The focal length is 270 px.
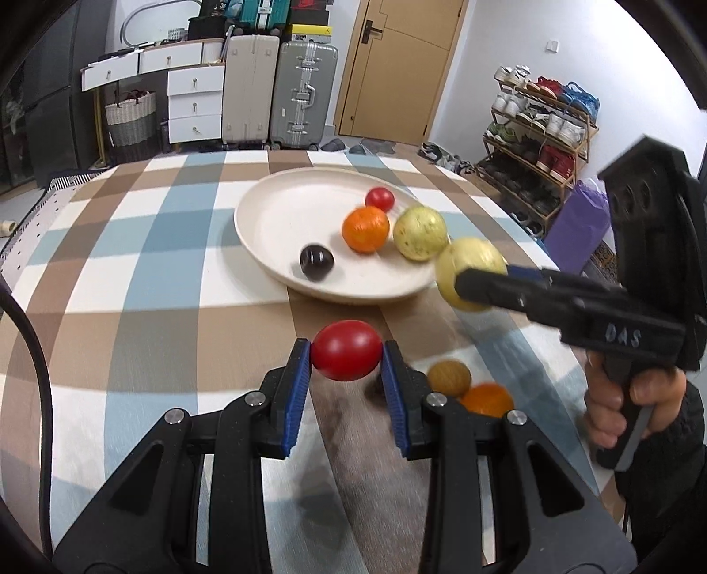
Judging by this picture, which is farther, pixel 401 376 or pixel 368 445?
pixel 368 445

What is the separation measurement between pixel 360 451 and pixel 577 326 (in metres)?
0.123

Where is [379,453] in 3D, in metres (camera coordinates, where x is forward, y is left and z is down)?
(0.125, -0.018, 0.096)

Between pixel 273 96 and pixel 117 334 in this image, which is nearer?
pixel 117 334

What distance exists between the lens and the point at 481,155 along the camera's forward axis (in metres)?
1.772

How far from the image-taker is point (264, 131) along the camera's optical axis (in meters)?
1.442

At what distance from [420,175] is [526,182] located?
1369 mm

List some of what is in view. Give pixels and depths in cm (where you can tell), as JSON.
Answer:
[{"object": "shoe rack", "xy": [539, 145], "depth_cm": 115.3}, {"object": "dark plum", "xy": [316, 262], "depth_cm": 19.1}, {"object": "black cable", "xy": [27, 335]}, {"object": "brown longan", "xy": [449, 376], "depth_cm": 14.0}, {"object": "orange", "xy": [486, 399], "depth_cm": 12.0}, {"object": "cream plate", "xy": [274, 220], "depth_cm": 24.7}]

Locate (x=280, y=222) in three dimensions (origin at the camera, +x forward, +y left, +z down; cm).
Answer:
(24.8, 6.2, -5.1)

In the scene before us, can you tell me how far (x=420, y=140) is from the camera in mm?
2308

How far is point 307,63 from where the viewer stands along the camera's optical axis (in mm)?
1177

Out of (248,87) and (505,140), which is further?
(505,140)

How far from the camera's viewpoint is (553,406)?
156 millimetres

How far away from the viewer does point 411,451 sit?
66mm

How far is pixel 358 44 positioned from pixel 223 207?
213.0 cm

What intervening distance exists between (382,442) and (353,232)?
6.16 inches

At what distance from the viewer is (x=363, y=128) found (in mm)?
2083

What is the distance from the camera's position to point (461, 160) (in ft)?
6.467
